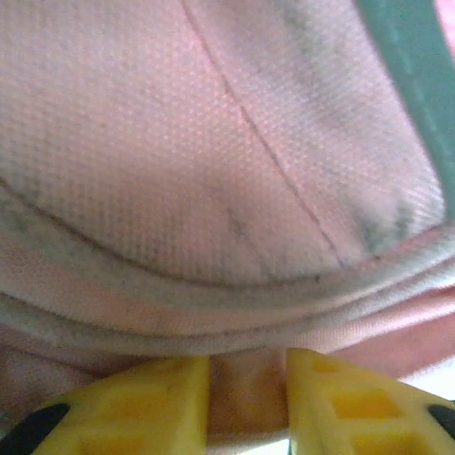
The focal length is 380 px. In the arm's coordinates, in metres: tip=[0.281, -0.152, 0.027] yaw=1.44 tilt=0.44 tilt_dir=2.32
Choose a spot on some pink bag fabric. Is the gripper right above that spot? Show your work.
Pink bag fabric: pixel (250, 378)
Where the gripper would land: (244, 366)
Offset right in the image ≈ 0.000 m
Offset up in the image ≈ 0.001 m
Image right, in the arm's axes = (cos(yaw), sin(yaw)) = (cos(1.44), sin(1.44)) = (0.130, 0.991)
Image up, in the arm's axes = (-sin(yaw), cos(yaw)) = (-0.991, 0.130)
Move = offset right × image right + offset up × image up = 0.000 × (0.130, 0.991) + 0.001 × (-0.991, 0.130) = (-0.001, 0.000) m
New position = tip + move = (0.281, -0.152) + (-0.001, 0.000) = (0.280, -0.152) m
Length of the move = √((-0.001)² + 0.000²) = 0.001 m
Lined up (within 0.02 m)? 0.001 < 0.02, so yes
